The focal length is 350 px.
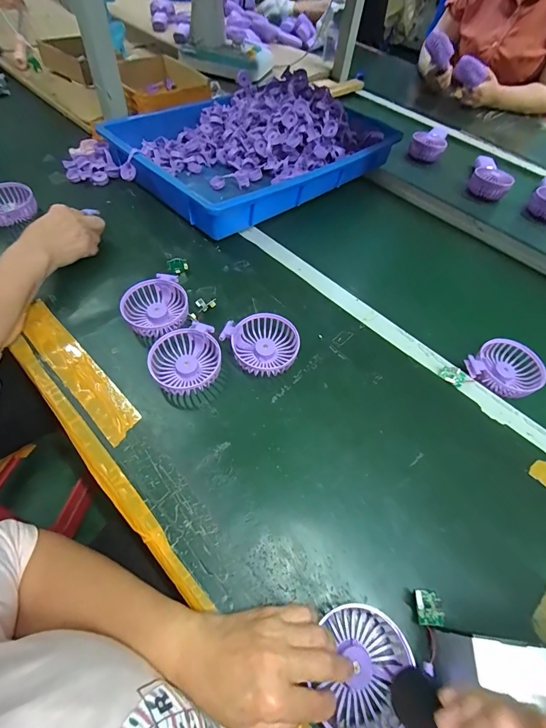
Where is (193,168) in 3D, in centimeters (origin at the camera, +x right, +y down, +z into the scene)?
(-16.4, -40.4, 71.4)

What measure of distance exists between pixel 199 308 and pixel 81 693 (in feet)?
1.337

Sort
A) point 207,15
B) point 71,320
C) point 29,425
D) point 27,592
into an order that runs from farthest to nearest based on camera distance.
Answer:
point 207,15 → point 29,425 → point 71,320 → point 27,592

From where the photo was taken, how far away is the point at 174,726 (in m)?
0.233

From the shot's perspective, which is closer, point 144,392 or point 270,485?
point 270,485

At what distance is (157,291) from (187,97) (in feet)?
1.851

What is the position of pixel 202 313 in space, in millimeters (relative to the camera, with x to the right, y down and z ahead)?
(-104, -74, 513)

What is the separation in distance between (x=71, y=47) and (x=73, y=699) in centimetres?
131.9

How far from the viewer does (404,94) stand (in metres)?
1.230

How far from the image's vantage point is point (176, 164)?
0.705m

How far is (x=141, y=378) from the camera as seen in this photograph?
0.457 meters

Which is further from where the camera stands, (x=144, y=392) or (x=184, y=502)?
(x=144, y=392)

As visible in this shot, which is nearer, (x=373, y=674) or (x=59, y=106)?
(x=373, y=674)

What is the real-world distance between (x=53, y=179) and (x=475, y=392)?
839 mm

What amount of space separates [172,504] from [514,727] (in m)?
0.307

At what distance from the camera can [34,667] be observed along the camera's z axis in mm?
217

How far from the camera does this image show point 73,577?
31.2 centimetres

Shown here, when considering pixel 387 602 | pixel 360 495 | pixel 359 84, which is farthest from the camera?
pixel 359 84

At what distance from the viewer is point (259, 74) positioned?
966 mm

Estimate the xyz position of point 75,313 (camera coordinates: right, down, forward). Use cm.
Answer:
(-28.8, -7.4, 50.5)

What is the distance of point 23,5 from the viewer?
3.684ft

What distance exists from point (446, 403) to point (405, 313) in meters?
0.427

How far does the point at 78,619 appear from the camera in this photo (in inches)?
11.31
